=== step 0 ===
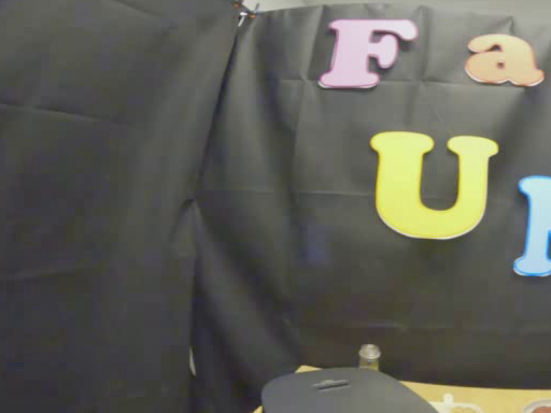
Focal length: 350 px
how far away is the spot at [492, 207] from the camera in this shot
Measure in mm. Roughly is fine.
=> 825
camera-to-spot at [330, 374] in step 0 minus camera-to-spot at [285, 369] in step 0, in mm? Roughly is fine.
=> -462
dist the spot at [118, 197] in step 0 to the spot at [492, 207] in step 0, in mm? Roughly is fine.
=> 1053
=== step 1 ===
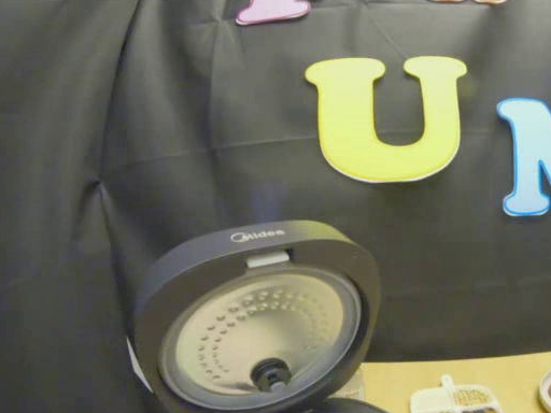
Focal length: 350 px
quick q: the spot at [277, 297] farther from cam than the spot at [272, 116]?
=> Nope
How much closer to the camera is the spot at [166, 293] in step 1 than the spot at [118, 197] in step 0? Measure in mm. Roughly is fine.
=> 656
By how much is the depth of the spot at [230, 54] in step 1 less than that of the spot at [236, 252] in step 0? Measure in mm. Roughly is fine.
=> 279
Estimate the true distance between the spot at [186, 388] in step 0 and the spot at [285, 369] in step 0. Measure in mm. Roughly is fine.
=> 363
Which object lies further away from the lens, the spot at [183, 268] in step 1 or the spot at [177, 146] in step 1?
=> spot at [177, 146] in step 1
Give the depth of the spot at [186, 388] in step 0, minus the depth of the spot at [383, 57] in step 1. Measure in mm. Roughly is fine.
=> 271
